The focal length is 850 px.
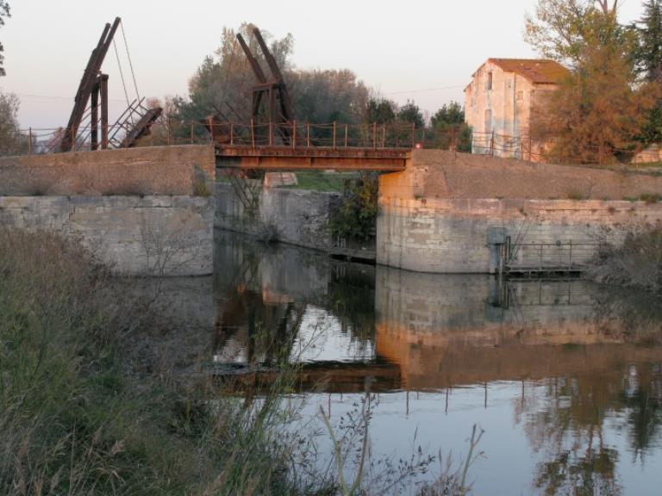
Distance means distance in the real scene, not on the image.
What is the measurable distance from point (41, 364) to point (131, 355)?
167 inches

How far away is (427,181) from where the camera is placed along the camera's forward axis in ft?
90.7

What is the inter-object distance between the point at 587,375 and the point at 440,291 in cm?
975

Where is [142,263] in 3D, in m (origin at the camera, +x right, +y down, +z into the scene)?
(-5.33, 0.43, 24.12)

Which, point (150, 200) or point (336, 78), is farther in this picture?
point (336, 78)

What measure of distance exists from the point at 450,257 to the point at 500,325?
787 centimetres

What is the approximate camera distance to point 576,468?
9984mm

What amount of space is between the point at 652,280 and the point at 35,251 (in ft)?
59.5

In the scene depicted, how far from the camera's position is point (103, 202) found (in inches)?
936

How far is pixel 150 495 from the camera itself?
5.88 m

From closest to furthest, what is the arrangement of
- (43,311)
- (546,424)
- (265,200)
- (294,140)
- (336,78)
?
(43,311) → (546,424) → (294,140) → (265,200) → (336,78)

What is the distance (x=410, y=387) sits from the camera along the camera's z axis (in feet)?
45.6

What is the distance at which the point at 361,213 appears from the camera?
3216 cm

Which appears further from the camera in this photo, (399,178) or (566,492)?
(399,178)

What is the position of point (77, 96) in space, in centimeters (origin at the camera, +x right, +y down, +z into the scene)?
(-843, -505, 2828)

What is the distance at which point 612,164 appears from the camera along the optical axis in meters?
31.7

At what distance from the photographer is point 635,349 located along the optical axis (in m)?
17.2

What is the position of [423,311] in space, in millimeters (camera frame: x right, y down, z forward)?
(2351, 1607, 21609)

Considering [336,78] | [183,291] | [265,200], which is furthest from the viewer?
[336,78]

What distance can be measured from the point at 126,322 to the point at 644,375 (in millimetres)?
8983

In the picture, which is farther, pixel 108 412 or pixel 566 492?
pixel 566 492

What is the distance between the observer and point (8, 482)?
5.05m

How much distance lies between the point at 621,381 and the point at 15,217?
1637 cm
